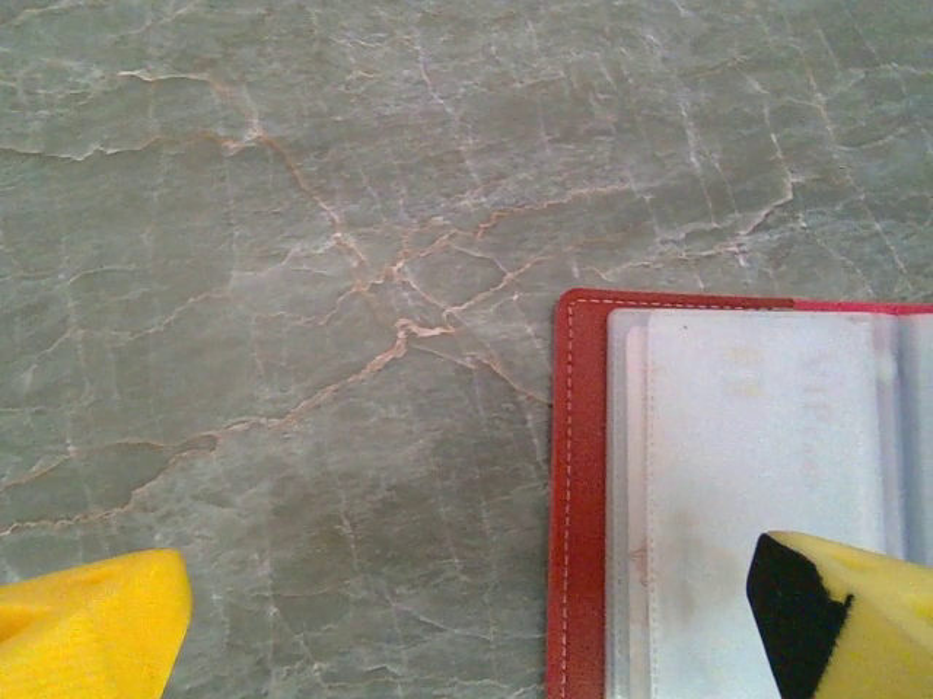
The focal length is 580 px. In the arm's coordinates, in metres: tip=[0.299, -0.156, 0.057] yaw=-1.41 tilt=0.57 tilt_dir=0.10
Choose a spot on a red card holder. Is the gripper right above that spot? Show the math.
Red card holder: pixel (575, 676)
Where the gripper would land: (462, 514)
Gap right in the image ≈ 0.026 m
Gap up in the image ≈ -0.038 m
Image right, in the arm's axes = (cos(yaw), sin(yaw)) = (cos(-1.41), sin(-1.41)) = (0.160, -0.987)
Image up, in the arm's axes = (-sin(yaw), cos(yaw)) = (0.987, 0.160)
Move = gap right × image right + gap up × image up = 0.026 × (0.160, -0.987) + (-0.038) × (0.987, 0.160) = (-0.033, -0.032) m
Goal = tip + move = (0.299, -0.156) + (-0.033, -0.032) = (0.266, -0.188) m
Distance to move = √((-0.033)² + (-0.032)²) = 0.046 m
Lined up (within 0.02 m)? 0.046 ≥ 0.02, so no
